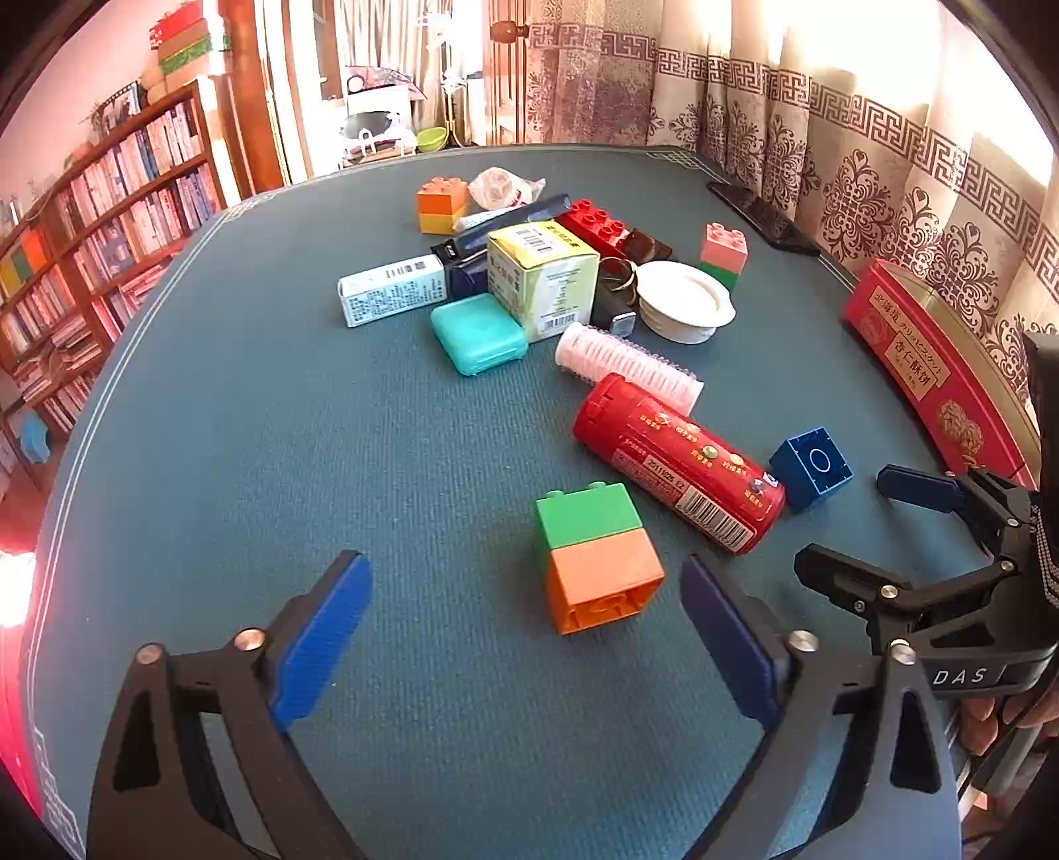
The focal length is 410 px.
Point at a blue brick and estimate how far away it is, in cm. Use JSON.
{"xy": [807, 464], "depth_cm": 15.7}
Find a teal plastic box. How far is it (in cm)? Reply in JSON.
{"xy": [480, 335], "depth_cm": 20.3}
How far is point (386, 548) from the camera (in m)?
0.152
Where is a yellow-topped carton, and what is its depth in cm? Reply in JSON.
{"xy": [542, 270], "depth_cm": 18.4}
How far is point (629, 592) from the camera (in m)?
0.122
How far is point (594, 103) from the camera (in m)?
0.459
